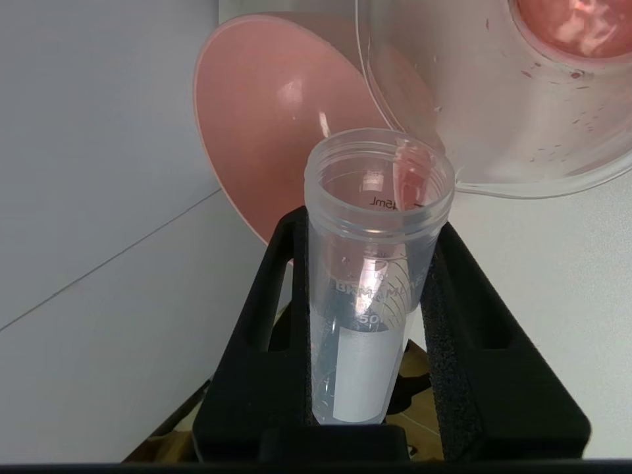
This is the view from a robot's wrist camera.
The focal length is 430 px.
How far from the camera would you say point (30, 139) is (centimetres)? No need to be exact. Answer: 25 centimetres
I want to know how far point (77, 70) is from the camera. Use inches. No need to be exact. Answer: 10 inches
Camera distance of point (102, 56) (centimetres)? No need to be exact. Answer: 26 centimetres
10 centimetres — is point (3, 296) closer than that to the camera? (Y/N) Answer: N
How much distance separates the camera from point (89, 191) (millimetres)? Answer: 314 millimetres
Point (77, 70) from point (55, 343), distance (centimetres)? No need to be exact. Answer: 26 centimetres
